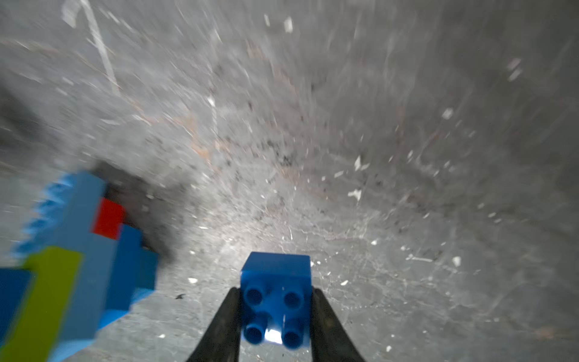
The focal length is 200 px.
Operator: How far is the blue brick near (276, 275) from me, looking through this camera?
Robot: 8.5 cm
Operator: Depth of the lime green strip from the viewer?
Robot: 12.1 cm
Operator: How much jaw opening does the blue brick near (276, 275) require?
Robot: 2.8 cm
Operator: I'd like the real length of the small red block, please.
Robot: 2.8 cm
